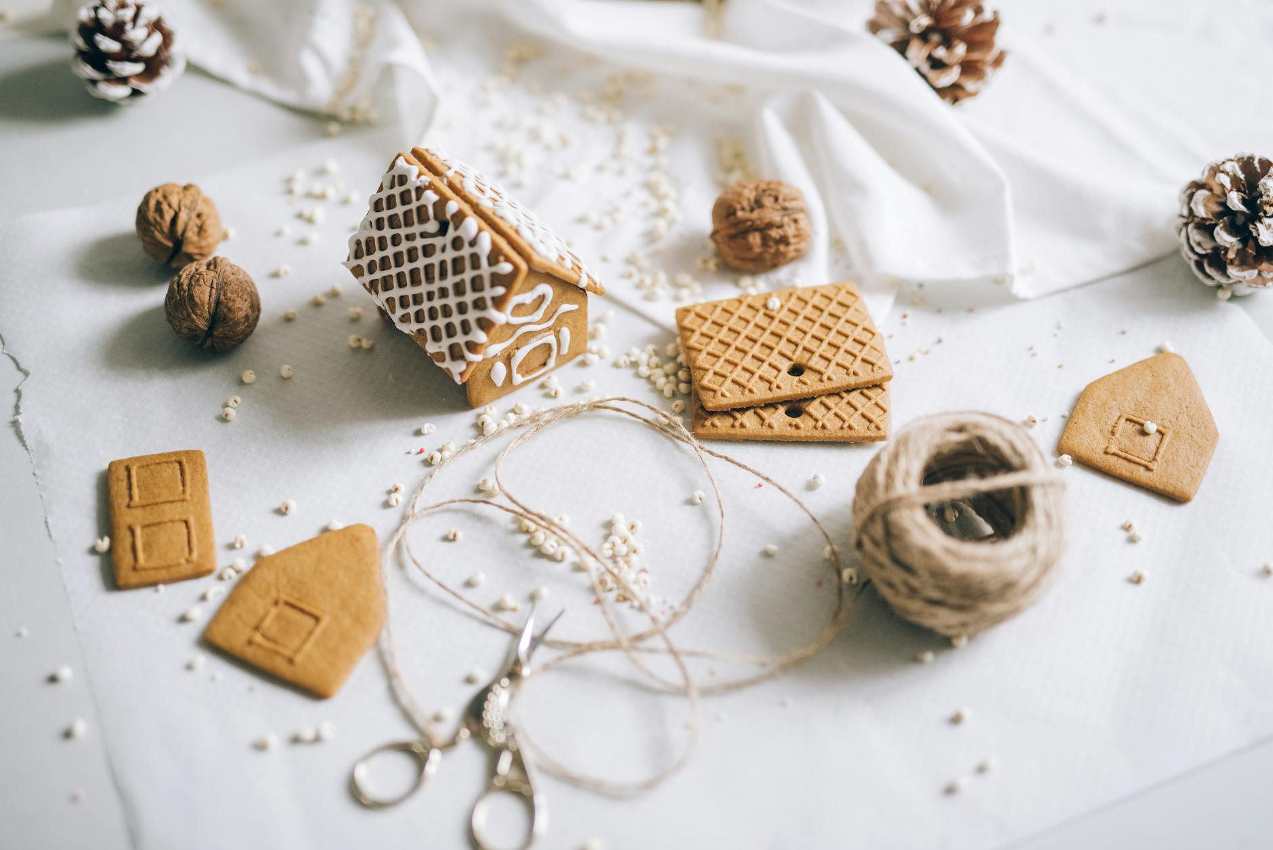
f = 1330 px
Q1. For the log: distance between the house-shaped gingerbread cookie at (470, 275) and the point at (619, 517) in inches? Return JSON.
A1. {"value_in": 4.3}

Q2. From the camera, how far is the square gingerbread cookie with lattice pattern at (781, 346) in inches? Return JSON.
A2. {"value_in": 21.7}

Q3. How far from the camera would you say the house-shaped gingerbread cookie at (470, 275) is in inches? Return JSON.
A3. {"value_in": 19.8}

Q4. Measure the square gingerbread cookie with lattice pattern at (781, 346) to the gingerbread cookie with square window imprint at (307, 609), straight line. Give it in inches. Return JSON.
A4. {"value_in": 8.5}

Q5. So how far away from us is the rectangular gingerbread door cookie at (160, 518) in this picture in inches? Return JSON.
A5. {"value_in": 19.9}

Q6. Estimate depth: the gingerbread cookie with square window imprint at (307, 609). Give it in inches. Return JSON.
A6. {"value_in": 19.1}

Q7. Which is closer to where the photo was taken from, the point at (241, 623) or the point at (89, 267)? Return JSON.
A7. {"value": "point at (241, 623)"}

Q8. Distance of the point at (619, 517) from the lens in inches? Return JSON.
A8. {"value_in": 20.3}

